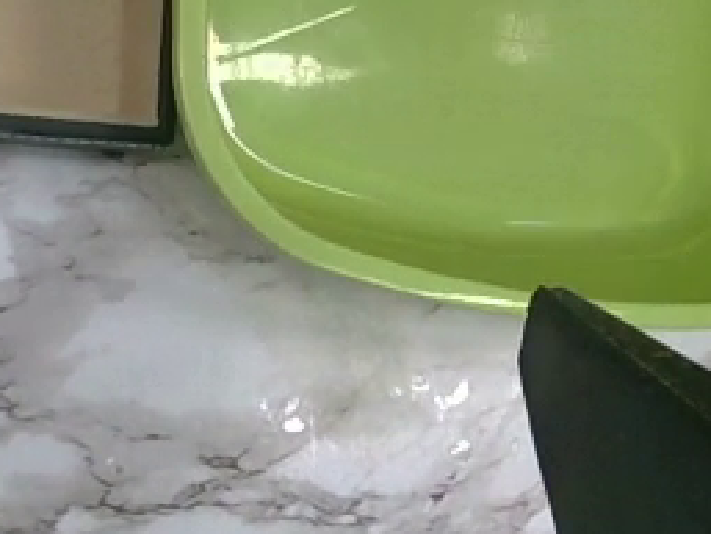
Quick one: depth of the tray at pixel (x=540, y=112)?
A: 194.7 centimeters
B: 91.1 centimeters
C: 19.9 centimeters
D: 42.6 centimeters

D

Is the spot at (x=571, y=81) further back in the scene than the spot at (x=4, y=361)?
A: No
B: Yes

B

Who's farther from the camera here, the spot at (x=582, y=31) or the spot at (x=114, y=247)?
A: the spot at (x=114, y=247)
B: the spot at (x=582, y=31)

B

Could you estimate how far the spot at (x=40, y=358) is from the camera?
A: 20.6 centimeters
B: 35.3 centimeters

B

What distance is there between the tray at pixel (x=540, y=112) and the spot at (x=571, y=81)?
A: 3.2 centimeters
B: 1.9 centimeters

B

From where this photo was taken, how far away is the spot at (x=128, y=399)?
A: 18.0 centimeters
B: 36.6 centimeters
C: 8.8 centimeters
D: 4.3 centimeters

B

Please tell me the depth of the spot at (x=336, y=319) as seen from the camera.
A: 39.6 centimeters
B: 25.1 centimeters

A

Estimate the true distance between the spot at (x=40, y=358) and the spot at (x=114, y=247).
A: 1.7 centimeters
B: 2.7 centimeters
C: 4.4 centimeters

C

